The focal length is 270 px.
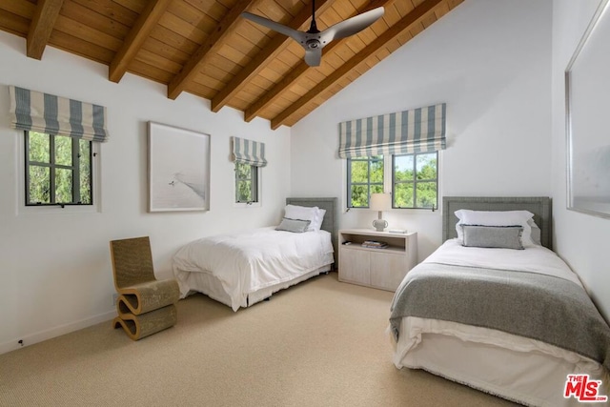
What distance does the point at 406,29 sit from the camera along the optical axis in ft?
11.6

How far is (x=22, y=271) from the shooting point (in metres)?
2.36

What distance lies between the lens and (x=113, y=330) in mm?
2641

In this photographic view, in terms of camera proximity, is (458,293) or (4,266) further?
(4,266)

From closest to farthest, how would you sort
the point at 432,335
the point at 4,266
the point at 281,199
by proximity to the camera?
the point at 432,335
the point at 4,266
the point at 281,199

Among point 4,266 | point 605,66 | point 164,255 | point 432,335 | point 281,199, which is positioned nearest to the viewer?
point 605,66

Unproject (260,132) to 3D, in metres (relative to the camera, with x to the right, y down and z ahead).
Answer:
(-0.76, -1.21, 4.71)

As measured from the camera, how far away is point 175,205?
3.44 meters

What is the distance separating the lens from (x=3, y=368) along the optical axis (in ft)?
6.73

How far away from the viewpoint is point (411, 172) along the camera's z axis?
4.05m

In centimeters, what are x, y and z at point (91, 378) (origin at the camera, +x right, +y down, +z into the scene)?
(-149, 123, 192)

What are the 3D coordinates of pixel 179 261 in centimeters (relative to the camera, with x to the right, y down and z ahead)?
(-156, 72, 341)

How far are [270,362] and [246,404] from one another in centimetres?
43

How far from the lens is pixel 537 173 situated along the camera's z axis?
3.17m

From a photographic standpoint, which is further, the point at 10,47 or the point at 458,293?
the point at 10,47

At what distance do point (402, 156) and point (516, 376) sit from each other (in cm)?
304

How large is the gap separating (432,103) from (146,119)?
3.68m

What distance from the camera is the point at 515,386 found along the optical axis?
1644 millimetres

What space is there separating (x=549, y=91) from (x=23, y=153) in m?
5.32

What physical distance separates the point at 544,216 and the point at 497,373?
7.28 feet

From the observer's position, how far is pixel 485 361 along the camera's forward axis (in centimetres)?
172

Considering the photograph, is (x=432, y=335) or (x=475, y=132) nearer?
(x=432, y=335)

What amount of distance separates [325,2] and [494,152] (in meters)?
2.63
